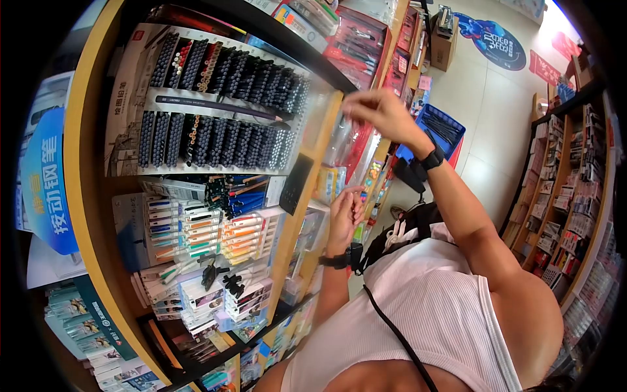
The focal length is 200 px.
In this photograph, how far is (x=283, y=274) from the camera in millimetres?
607

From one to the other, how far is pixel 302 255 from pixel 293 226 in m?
0.28

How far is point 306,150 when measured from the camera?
1.597 ft

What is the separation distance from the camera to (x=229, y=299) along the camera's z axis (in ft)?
1.67

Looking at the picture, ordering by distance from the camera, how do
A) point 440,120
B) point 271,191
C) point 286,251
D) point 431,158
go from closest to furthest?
point 431,158 → point 271,191 → point 286,251 → point 440,120

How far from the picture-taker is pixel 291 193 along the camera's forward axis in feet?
1.68

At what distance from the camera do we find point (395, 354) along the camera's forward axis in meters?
0.15

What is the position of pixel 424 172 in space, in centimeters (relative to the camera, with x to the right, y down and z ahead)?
(16.7, -5.7, 30.1)

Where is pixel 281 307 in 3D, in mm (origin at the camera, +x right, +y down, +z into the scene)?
(-200, 477, 864)

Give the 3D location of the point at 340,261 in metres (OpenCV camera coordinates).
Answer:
(0.040, 0.126, 0.464)

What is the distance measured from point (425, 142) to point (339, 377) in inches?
13.42

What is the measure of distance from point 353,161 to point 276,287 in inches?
19.34

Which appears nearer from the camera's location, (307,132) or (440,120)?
(307,132)

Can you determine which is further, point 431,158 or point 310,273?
point 310,273

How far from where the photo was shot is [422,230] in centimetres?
45.1

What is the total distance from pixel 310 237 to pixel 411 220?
0.35m

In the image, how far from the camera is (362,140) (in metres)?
0.61

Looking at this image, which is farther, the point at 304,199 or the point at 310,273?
the point at 310,273

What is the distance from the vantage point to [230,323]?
538 mm

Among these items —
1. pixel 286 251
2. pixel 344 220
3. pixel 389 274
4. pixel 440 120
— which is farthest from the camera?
pixel 440 120

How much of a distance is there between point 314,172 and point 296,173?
0.05m

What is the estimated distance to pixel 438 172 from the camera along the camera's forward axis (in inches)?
11.59

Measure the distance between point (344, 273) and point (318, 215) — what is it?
263 millimetres
